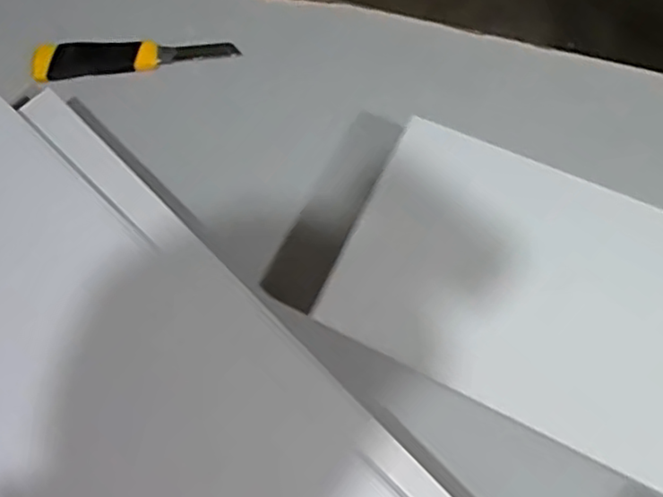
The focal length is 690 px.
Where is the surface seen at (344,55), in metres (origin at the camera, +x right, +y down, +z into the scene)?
(0.013, -0.202, 0.703)

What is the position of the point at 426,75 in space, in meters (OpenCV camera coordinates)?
(0.095, -0.178, 0.702)

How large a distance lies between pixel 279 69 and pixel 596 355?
1.283 feet

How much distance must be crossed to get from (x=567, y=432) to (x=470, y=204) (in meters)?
0.18

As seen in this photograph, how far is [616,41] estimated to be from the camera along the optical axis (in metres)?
2.11

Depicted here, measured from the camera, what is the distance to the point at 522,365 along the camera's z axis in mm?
552

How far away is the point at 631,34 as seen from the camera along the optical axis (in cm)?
207.7

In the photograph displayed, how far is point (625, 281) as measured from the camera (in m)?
0.56

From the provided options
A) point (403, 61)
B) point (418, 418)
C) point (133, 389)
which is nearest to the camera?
point (133, 389)

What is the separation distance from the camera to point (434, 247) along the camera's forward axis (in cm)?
55.0

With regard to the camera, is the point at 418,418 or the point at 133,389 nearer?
the point at 133,389

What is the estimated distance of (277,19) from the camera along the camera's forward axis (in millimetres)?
710

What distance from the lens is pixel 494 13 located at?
85.03 inches

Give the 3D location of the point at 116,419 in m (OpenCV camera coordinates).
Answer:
(-0.160, 0.125, 0.511)

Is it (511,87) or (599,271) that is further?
(511,87)

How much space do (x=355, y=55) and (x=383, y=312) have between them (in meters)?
0.29

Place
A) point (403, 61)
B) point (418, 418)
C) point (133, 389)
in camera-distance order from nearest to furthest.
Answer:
point (133, 389)
point (418, 418)
point (403, 61)

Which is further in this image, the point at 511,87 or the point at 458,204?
the point at 511,87

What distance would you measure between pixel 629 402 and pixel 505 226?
15.3 centimetres

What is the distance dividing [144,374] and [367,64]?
38.0 centimetres

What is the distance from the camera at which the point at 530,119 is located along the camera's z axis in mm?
725

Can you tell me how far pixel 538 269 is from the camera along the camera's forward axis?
0.55 metres

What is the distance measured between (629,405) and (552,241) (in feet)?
0.42
